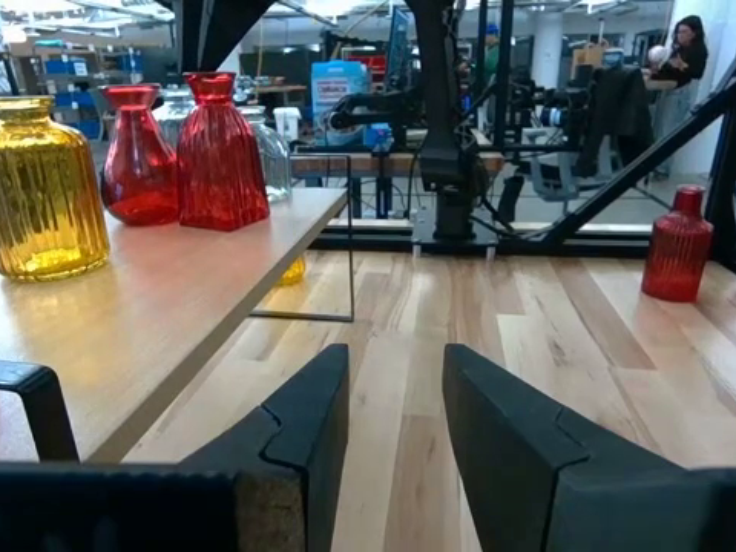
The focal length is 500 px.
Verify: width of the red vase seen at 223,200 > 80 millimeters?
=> no
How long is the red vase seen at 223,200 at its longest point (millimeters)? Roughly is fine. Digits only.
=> 111
